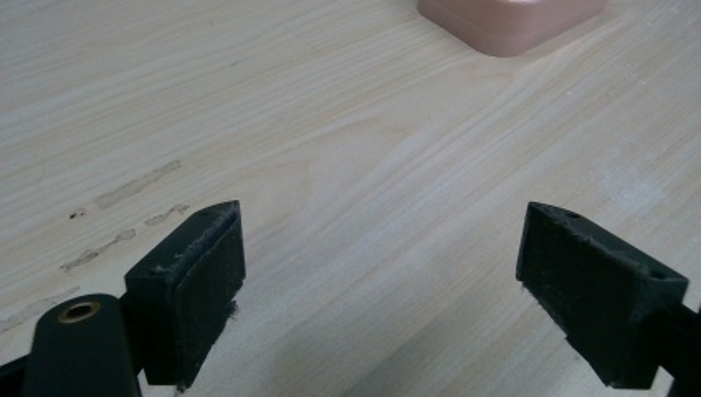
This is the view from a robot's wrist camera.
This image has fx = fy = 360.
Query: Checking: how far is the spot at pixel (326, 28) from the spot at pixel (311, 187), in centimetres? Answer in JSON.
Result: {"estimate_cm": 13.2}
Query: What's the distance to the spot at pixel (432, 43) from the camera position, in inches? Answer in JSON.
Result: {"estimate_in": 9.1}
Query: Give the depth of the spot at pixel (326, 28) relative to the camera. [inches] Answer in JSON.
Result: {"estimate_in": 9.4}
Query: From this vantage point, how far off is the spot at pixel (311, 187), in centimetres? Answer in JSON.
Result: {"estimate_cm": 16.6}
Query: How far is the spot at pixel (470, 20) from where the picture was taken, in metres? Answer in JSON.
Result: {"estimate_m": 0.220}
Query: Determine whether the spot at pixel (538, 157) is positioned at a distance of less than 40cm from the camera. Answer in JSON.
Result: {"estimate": true}
